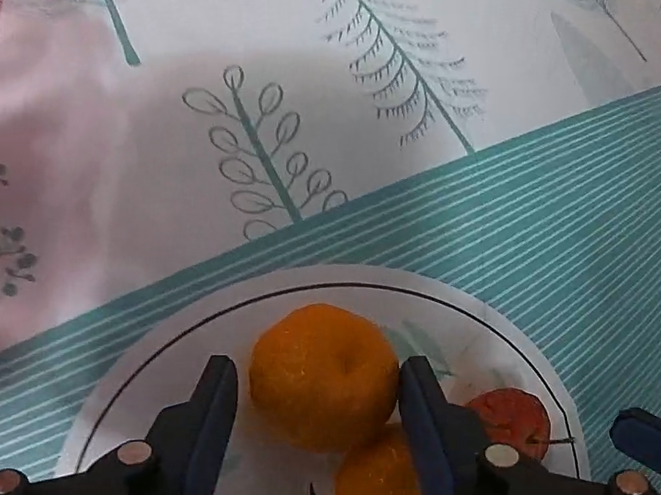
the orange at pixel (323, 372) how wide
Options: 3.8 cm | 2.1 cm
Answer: 3.8 cm
